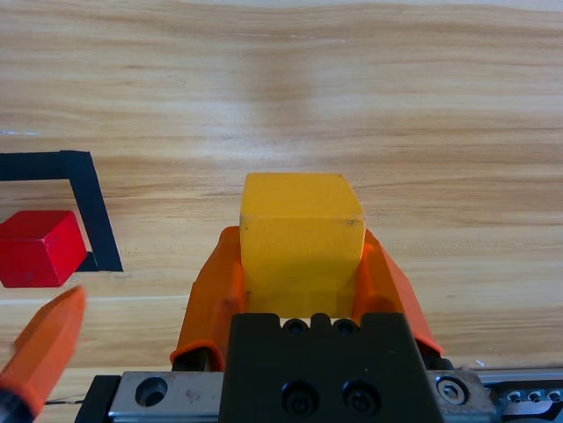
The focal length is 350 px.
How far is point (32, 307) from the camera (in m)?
0.30
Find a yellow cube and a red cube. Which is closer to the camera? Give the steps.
Yellow cube: at (302, 219), depth: about 11.0 cm
Red cube: at (41, 242), depth: about 21.6 cm
Compare the depths: 11.0 < 21.6
Answer: yellow cube
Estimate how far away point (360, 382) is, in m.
0.07
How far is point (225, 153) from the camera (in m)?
0.23
